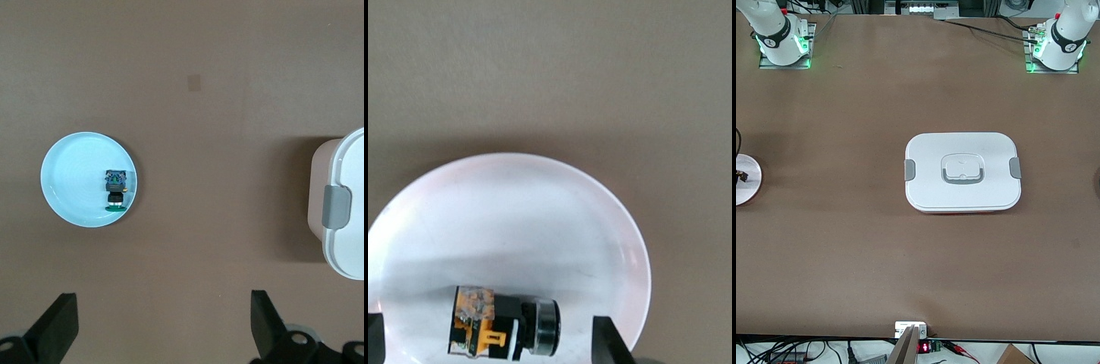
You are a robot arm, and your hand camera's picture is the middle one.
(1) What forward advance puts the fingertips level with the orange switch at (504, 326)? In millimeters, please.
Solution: 41 mm
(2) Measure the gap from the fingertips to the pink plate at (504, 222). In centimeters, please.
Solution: 7.6 cm
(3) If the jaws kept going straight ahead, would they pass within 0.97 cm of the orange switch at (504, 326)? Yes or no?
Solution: no
